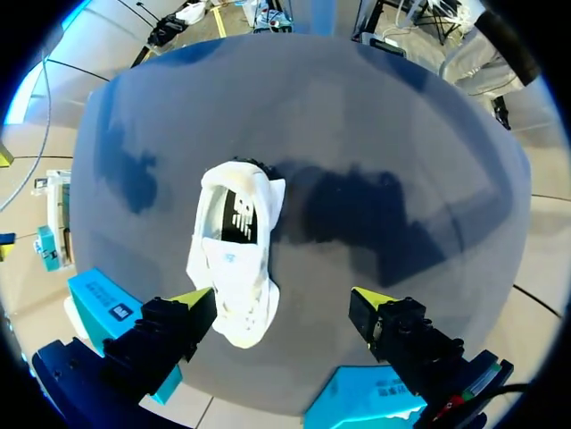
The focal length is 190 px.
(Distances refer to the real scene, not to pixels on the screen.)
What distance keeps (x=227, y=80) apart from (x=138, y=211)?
1.029ft

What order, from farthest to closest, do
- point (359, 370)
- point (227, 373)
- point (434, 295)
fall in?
point (227, 373) > point (359, 370) > point (434, 295)

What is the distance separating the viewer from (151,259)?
32.3 cm

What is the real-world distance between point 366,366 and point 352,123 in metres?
0.477

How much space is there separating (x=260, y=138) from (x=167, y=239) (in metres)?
0.250

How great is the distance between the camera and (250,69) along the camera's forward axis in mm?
252

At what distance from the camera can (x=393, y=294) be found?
267 millimetres

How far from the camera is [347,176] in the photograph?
257 millimetres

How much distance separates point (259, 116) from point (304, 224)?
0.181 meters

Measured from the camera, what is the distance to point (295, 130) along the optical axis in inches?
10.16

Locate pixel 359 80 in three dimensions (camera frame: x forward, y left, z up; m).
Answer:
(0.233, -0.124, 0.228)

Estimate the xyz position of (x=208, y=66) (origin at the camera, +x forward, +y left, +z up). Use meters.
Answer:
(0.259, 0.149, 0.300)

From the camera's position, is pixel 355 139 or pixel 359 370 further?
pixel 359 370

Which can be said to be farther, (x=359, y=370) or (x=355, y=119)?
(x=359, y=370)

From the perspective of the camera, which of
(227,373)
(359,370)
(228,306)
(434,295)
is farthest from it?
(227,373)

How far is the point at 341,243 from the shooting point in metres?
0.269

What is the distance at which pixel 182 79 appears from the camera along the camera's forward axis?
0.880 ft

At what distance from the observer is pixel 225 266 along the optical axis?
20.3cm

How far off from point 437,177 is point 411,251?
134 millimetres

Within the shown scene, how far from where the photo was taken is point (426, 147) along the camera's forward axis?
0.231 metres

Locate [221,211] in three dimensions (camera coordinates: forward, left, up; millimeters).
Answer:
(238, 82, 10)

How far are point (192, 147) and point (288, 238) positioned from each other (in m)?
0.224

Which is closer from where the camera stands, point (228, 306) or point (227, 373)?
point (228, 306)
